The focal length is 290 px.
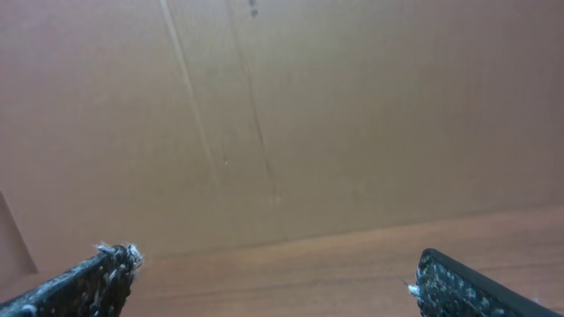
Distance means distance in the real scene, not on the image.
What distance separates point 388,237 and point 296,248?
0.20 metres

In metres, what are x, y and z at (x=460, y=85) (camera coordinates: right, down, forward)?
(0.349, -0.138, 0.547)

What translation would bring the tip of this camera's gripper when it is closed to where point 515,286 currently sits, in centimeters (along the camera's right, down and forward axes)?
(33.7, 15.1, 31.1)

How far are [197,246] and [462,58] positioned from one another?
73.5 centimetres

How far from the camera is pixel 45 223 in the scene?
83.6 cm

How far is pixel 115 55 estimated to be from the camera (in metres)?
0.66

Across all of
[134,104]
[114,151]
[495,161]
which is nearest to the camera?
[495,161]

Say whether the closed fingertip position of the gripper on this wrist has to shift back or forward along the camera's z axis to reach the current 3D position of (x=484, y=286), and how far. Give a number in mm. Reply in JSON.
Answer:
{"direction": "back", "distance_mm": 28}

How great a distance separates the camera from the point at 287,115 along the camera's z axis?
62.4 cm

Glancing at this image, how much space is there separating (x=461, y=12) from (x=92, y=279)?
65.3cm

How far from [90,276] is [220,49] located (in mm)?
604

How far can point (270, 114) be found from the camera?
0.63 metres

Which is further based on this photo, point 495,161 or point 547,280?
point 495,161

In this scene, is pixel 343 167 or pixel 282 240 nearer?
pixel 343 167

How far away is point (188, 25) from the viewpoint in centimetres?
61.2

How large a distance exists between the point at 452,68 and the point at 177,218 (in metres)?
0.71

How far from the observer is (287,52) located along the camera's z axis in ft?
1.93

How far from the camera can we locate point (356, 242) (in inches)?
24.26

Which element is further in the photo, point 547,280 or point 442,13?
point 442,13

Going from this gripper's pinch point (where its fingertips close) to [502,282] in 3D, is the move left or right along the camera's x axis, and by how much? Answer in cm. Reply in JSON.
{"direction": "right", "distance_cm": 32.9}

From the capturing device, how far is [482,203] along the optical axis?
1.953ft

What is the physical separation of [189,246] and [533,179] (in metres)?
0.80

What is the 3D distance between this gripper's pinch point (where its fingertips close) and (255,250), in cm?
63.3

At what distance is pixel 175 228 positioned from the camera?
753mm

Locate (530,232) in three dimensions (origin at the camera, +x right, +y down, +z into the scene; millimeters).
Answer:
(446, 133, 502)

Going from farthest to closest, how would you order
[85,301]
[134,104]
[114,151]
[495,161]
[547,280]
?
[114,151] → [134,104] → [495,161] → [547,280] → [85,301]

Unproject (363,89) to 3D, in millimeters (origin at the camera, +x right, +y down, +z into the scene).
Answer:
(171, -138, 581)
